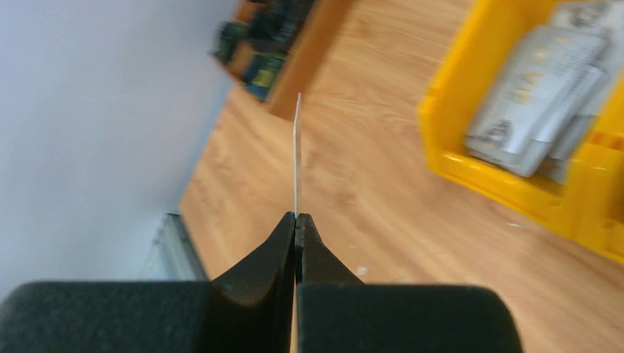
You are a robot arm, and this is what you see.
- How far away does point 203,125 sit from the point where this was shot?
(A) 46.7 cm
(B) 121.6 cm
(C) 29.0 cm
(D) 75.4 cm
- D
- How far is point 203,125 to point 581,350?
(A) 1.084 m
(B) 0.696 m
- B
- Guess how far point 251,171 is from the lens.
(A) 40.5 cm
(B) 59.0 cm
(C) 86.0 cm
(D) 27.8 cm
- B
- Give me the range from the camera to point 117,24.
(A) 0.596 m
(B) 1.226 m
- A
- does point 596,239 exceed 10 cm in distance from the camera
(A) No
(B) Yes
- B
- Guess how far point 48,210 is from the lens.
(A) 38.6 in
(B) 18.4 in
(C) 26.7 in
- C
